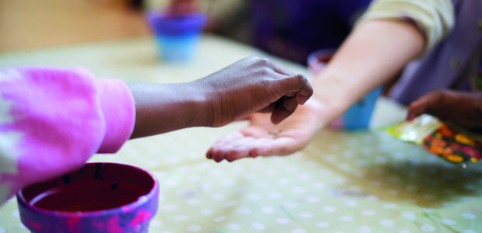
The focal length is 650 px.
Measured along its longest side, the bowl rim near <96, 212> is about 4.3 inches.
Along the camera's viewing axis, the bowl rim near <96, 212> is 19.8 inches out.
